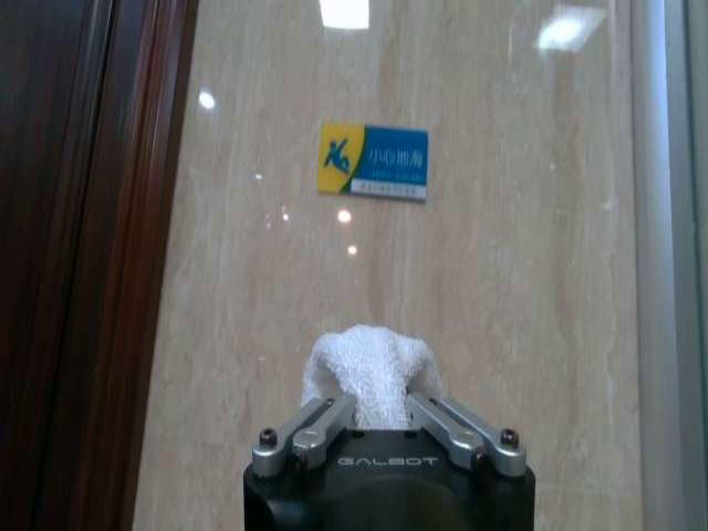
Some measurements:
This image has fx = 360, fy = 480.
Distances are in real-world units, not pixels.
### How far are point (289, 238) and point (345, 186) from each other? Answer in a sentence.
Point (289, 238) and point (345, 186) are 0.074 meters apart.

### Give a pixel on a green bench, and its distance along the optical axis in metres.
This photo doesn't show any green bench.

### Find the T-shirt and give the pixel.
I don't see any T-shirt in this image.

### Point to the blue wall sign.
(373, 163)

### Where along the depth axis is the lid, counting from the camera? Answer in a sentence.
I can't find the lid in this picture.

